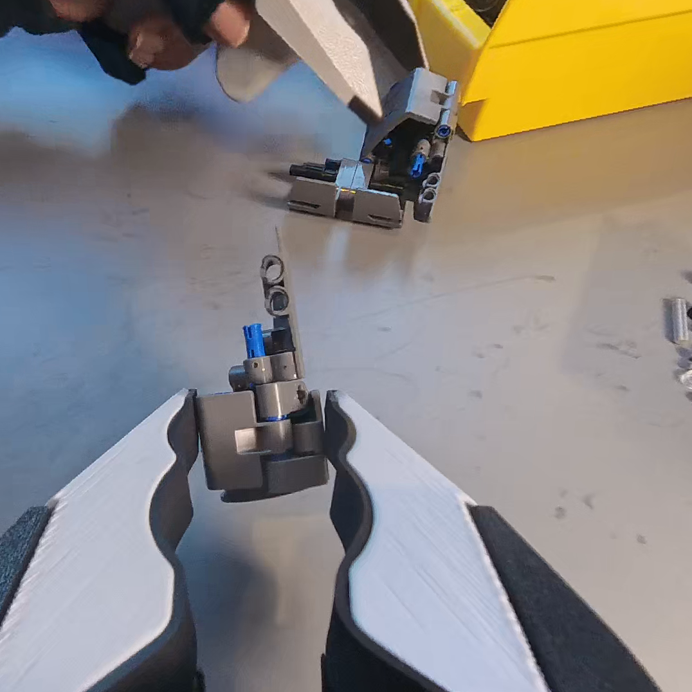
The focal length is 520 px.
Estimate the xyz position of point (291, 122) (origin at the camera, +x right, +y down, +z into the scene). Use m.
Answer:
(-0.036, -0.120, 0.321)

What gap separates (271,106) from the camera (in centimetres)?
33.0

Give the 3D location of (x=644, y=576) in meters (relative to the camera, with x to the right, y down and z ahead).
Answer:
(0.098, 0.080, 0.181)

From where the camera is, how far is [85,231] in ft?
0.823

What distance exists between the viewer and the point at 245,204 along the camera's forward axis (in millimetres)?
275

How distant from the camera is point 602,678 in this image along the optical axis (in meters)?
0.064

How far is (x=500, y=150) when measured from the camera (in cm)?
32.4

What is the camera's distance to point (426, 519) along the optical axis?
8.9 centimetres

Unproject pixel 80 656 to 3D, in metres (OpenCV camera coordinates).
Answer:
(-0.034, 0.040, 0.056)

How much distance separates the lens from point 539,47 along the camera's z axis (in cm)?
28.9

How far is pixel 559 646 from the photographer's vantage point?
0.068 meters

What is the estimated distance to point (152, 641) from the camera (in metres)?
0.059
